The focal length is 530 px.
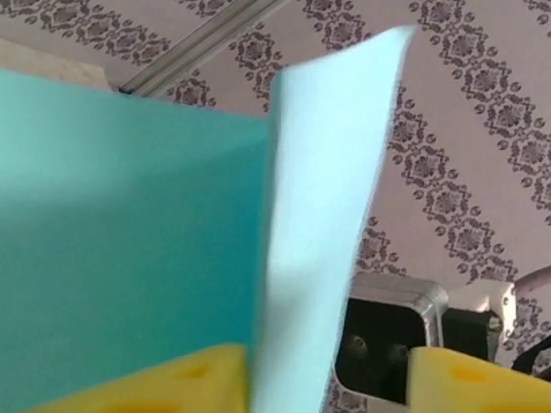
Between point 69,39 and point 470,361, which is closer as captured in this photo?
point 470,361

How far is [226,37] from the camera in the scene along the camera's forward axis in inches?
33.08

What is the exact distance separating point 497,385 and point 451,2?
74.7 centimetres

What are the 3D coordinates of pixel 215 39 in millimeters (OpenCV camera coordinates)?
(-94, -264, 840)

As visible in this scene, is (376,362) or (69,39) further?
(69,39)

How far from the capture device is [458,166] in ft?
2.36

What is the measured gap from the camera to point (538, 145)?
67.8 centimetres

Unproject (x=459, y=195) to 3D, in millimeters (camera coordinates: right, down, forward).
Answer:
(257, -16, 720)

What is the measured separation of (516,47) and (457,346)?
0.63 m

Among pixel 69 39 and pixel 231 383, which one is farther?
pixel 69 39

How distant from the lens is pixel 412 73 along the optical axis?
2.428ft

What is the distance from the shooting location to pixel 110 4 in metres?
0.70

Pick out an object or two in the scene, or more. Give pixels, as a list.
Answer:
- paper plane (80, 240)

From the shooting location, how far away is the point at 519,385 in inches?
2.87

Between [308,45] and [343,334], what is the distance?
0.68 m

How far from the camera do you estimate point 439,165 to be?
729mm

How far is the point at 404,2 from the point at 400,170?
24.6 cm

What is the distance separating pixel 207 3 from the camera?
0.79 m
